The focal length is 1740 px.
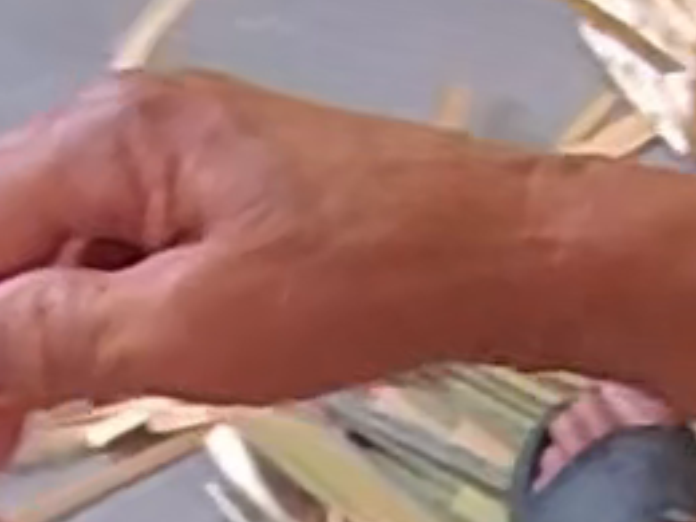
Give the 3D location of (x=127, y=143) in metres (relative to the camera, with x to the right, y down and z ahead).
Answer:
(-0.042, -0.022, 0.332)

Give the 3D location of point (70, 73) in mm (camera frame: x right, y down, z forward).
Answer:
(-241, -164, 1538)

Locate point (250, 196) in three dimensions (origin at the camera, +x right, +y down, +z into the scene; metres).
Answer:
(-0.018, -0.012, 0.320)

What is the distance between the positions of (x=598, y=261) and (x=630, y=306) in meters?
0.011

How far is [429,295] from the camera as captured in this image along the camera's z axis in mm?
319

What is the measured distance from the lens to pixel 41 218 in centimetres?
34.1

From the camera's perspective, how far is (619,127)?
123.3 cm

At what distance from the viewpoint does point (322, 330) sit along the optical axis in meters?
0.319

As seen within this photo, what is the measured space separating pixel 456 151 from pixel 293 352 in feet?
0.157

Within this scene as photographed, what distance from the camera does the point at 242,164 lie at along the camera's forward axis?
0.324 metres

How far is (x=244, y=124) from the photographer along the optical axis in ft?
1.085

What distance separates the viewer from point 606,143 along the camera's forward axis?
48.71 inches

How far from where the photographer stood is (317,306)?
0.316 m

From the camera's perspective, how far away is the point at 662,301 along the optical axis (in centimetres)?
31.7
